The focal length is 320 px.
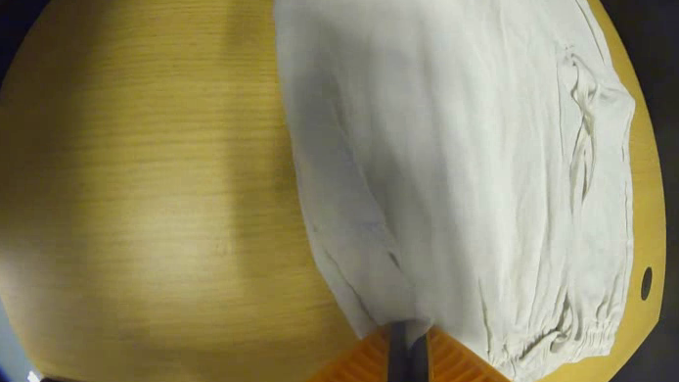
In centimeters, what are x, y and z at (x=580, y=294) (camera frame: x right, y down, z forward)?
(19.9, 10.2, 19.4)

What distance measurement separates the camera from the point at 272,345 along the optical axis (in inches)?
4.64

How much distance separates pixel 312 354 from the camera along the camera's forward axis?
12.3 centimetres

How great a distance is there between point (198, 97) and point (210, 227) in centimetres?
5.9

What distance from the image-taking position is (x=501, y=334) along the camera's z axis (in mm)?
156

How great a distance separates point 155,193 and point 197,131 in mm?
32

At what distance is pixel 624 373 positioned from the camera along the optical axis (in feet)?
0.972

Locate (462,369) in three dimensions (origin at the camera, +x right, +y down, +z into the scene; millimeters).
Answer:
(40, 72, 87)

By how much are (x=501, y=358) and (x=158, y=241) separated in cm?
20.7

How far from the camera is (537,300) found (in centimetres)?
17.2

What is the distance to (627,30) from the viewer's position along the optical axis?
287 mm

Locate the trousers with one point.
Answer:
(449, 107)

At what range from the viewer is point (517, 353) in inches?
6.49

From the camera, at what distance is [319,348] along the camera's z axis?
0.124 meters

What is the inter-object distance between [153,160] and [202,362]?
95mm
